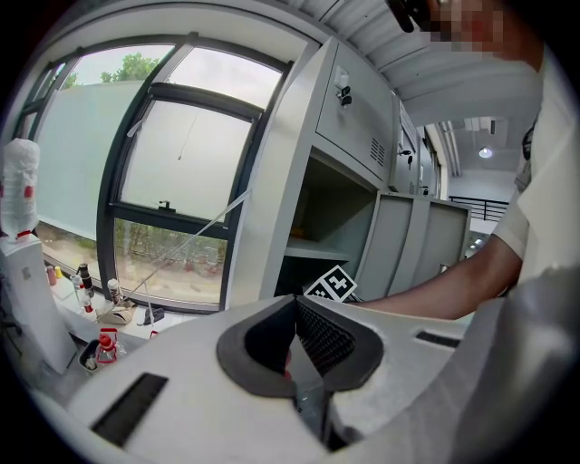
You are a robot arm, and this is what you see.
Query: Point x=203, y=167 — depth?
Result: ~0.717 m.
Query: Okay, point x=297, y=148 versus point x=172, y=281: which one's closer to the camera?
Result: Point x=297, y=148.
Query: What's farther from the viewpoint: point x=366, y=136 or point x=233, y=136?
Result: Point x=233, y=136.
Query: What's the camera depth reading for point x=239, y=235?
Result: ~0.800 m.
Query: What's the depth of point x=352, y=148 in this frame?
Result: ~0.275 m.
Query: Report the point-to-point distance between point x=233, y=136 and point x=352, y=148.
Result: ~0.833 m.
